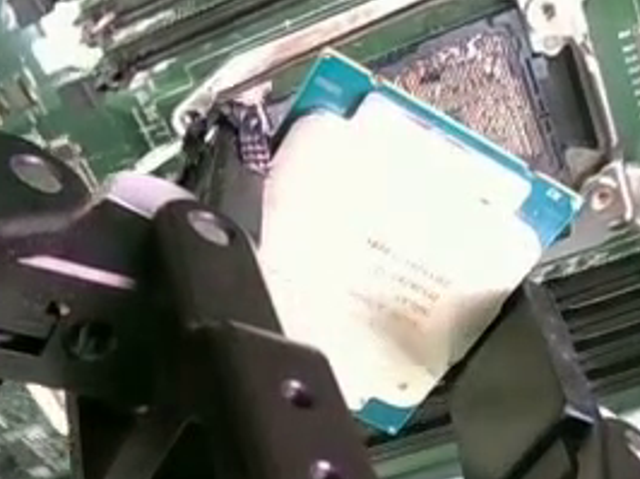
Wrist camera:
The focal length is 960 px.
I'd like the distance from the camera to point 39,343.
It's about 108 mm away.
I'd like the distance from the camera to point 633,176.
It's about 227 mm away.
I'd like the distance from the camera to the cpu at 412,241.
It's about 149 mm away.
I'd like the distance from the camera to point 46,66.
It's about 202 mm away.
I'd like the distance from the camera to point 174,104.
It's about 224 mm away.
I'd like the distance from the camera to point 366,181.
It's about 145 mm away.
